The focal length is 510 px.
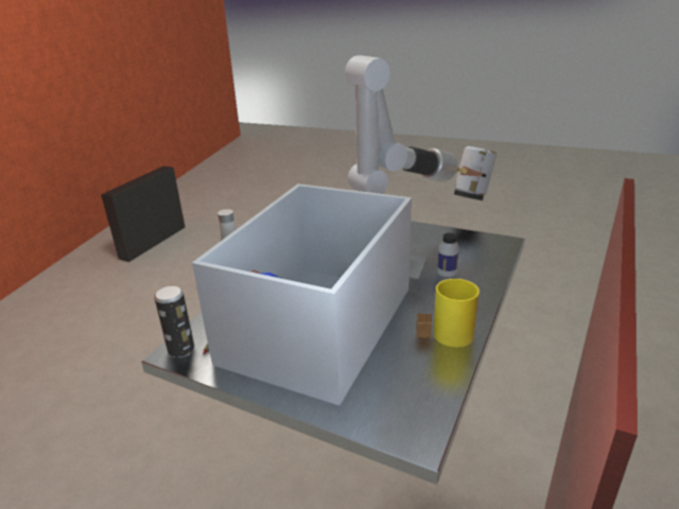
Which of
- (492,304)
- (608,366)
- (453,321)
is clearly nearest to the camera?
(608,366)

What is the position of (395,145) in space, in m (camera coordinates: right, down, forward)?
(0.129, -0.252, 1.203)

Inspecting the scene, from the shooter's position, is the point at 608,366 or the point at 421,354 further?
the point at 421,354

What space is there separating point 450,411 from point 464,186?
2.430ft

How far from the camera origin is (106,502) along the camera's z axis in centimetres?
174.7

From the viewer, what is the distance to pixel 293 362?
0.848m

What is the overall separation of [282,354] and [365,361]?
171 millimetres

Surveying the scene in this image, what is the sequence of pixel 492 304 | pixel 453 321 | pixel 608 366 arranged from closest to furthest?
pixel 608 366 < pixel 453 321 < pixel 492 304

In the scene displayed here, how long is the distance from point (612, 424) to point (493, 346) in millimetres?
1906

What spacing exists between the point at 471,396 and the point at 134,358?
61.48 inches

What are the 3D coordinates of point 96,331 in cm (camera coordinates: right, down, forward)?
(-128.4, 40.6, 262.7)

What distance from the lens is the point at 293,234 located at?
114.3 cm

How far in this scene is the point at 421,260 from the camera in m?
1.259

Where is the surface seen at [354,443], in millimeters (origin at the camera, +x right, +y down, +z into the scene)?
(23, 290, 788)

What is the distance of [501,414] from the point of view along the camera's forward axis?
6.816 feet

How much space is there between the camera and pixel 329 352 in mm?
803

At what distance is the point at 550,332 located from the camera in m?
2.525

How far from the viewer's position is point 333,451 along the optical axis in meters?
1.929

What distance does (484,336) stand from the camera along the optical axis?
0.999 meters

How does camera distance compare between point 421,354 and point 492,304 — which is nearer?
point 421,354

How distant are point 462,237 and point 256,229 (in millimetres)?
610

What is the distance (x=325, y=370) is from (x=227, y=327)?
188mm

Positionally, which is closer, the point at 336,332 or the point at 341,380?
the point at 336,332
